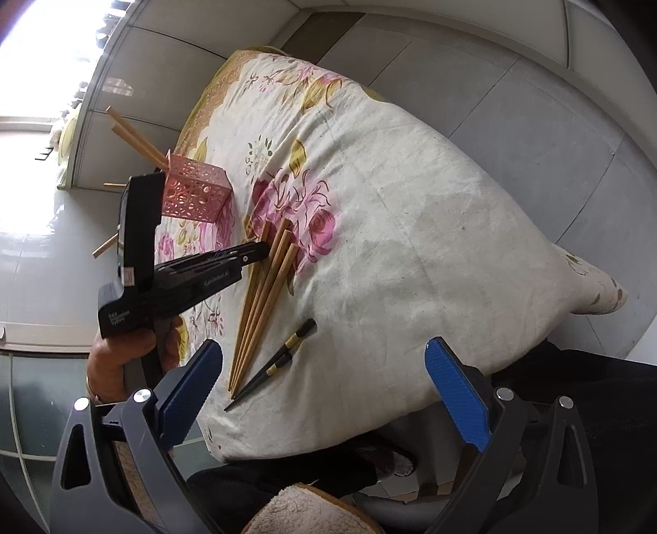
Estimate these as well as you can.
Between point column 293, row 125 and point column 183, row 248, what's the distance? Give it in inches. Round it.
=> Looks like 14 in.
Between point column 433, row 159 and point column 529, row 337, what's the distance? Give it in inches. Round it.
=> Looks like 5 in.
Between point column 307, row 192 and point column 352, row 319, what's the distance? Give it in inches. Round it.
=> Looks like 5 in.
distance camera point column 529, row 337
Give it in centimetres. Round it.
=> The camera is 11 cm from point column 529, row 337.
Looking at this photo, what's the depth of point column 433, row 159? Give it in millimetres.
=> It's about 151 mm away.
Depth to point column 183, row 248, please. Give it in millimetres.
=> Estimated at 458 mm.
